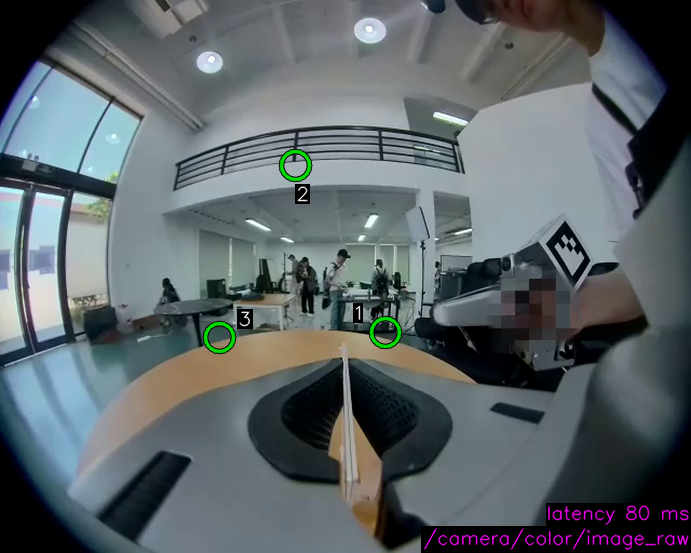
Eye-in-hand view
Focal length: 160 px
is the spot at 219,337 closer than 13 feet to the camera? yep
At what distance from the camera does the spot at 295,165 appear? 6.9 feet
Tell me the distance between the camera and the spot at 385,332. 8.5 feet
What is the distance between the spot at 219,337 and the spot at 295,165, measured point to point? 10.0 feet
